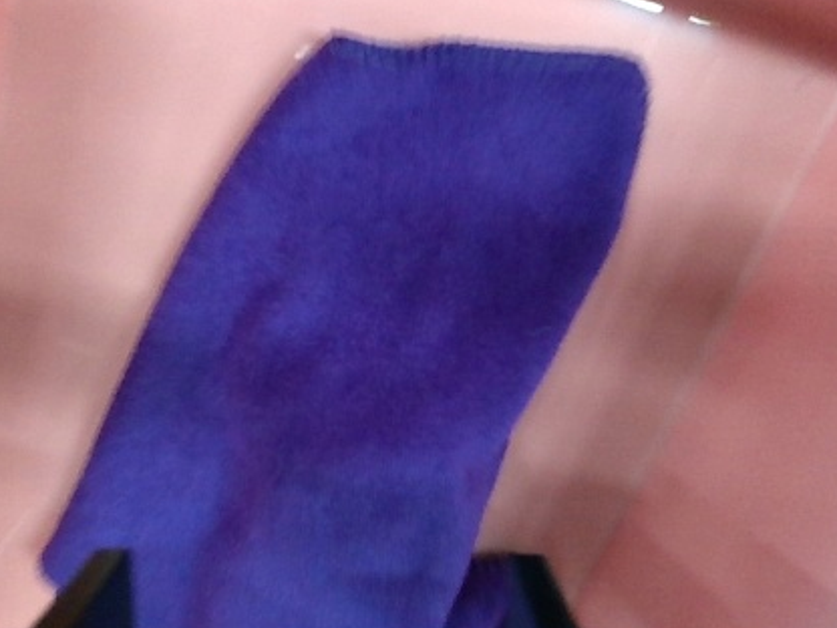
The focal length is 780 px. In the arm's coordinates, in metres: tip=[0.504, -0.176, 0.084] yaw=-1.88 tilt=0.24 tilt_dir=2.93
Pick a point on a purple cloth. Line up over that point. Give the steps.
Purple cloth: pixel (395, 254)
Spot straight below the gripper: (333, 432)
Error right in the picture ≈ 0.018 m
Error up in the picture ≈ 0.049 m
Picture right, in the arm's axes = (cos(yaw), sin(yaw)) = (cos(-1.88), sin(-1.88)) = (-0.304, -0.953)
Picture up, in the arm's axes = (-sin(yaw), cos(yaw)) = (0.953, -0.304)
Move = error right × picture right + error up × picture up = 0.018 × (-0.304, -0.953) + 0.049 × (0.953, -0.304) = (0.041, -0.032) m
New position = tip + move = (0.504, -0.176) + (0.041, -0.032) = (0.545, -0.208) m
Distance to move = √(0.041² + (-0.032)²) = 0.052 m
Lined up before moving (within 0.02 m)? 0.052 ≥ 0.02, so no
